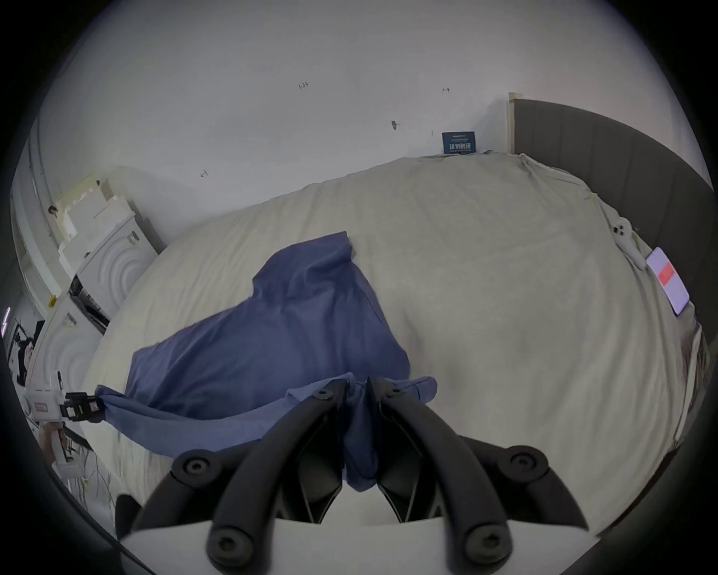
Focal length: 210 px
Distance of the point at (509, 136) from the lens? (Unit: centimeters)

Looks like 69.0 centimeters.

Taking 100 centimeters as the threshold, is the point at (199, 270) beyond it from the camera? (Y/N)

N

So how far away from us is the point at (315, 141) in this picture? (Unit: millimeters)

About 795 millimeters.

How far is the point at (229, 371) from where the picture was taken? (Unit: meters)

I'd say 0.264 meters.

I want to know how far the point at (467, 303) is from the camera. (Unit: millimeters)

265 millimeters from the camera.

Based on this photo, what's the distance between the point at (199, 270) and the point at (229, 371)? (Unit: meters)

Looks like 0.435 meters.

